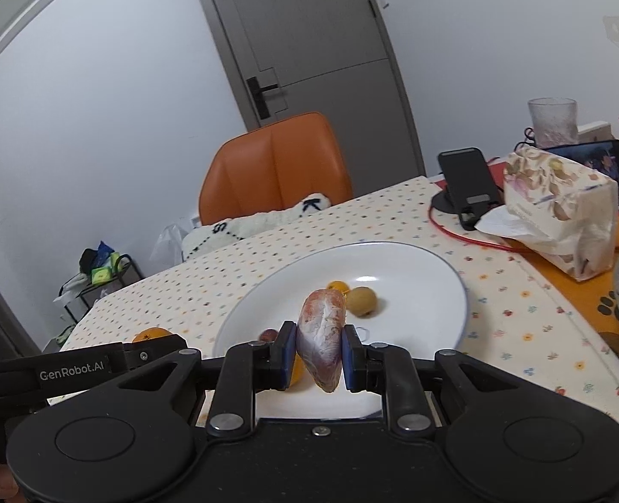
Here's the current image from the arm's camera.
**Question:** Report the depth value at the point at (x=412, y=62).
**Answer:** 130.8 centimetres.

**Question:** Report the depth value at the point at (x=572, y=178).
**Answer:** 20.7 centimetres.

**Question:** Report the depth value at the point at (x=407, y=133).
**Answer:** 167.1 centimetres.

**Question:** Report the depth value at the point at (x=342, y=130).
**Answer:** 164.3 centimetres.

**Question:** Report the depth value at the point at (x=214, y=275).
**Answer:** 47.9 centimetres.

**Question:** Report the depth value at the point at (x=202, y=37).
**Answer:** 135.4 centimetres.

